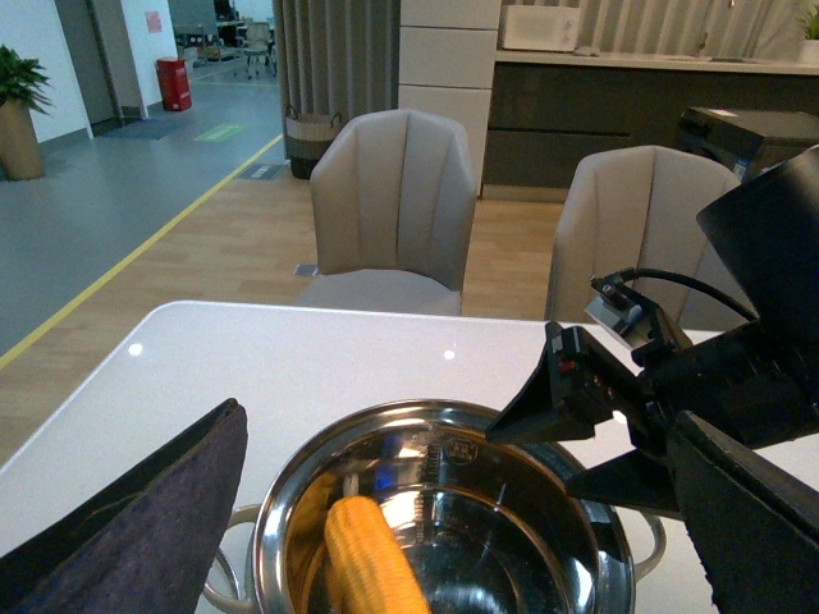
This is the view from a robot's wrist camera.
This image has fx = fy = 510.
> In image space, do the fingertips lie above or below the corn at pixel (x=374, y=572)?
Above.
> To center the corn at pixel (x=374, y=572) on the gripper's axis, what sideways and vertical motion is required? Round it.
3 cm to the left, 23 cm down.
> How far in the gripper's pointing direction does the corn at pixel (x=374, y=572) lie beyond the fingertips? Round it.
Approximately 12 cm.
